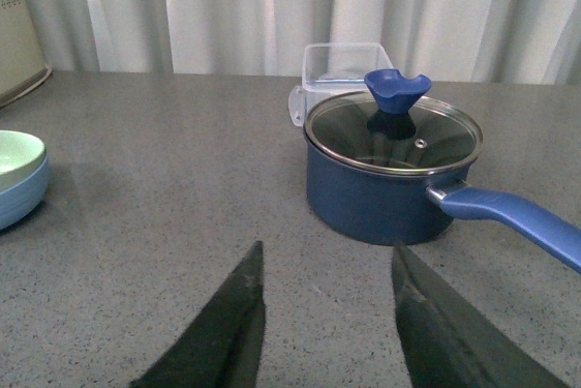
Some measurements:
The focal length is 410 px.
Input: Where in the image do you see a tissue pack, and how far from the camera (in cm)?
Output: I can't tell, because I don't see any tissue pack.
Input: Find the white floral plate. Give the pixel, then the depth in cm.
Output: I don't see the white floral plate anywhere in the frame.
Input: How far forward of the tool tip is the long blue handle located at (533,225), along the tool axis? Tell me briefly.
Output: Approx. 13.1 cm.
